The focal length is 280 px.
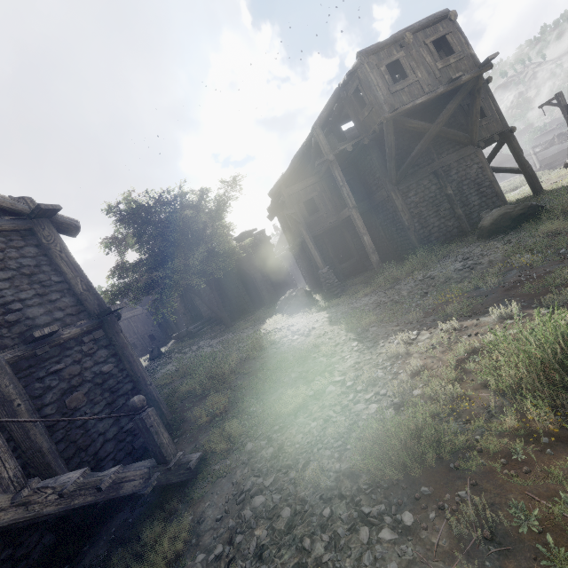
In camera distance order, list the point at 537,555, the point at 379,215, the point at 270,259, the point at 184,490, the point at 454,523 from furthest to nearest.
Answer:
the point at 270,259, the point at 379,215, the point at 184,490, the point at 454,523, the point at 537,555

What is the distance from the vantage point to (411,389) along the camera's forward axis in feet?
15.4

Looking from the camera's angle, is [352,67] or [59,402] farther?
[352,67]

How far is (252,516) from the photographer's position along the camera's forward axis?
151 inches

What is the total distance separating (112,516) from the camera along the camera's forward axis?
17.6 feet

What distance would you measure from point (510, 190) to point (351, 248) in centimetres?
2173

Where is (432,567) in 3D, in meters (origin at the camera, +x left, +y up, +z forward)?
(-1.25, -2.38, 2.39)

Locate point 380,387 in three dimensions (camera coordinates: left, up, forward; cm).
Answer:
(-179, -193, 529)

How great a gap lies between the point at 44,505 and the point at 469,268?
11401mm

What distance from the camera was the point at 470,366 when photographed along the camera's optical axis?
15.1ft

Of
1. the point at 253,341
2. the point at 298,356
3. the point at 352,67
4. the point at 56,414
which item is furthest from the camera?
the point at 352,67

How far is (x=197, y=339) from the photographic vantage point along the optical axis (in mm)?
22656

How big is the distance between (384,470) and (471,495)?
0.86 m

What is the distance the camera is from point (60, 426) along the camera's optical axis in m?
5.78

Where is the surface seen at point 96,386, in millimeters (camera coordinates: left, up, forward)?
(4392, -2398, 6645)

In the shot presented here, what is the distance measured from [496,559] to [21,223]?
985 cm

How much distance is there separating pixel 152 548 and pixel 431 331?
6321mm

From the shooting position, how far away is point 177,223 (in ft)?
57.1

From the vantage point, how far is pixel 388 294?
35.7 ft

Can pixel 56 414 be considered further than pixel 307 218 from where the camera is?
No

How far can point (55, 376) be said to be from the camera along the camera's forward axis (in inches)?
238

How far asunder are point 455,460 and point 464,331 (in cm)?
330

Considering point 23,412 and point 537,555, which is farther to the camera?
point 23,412
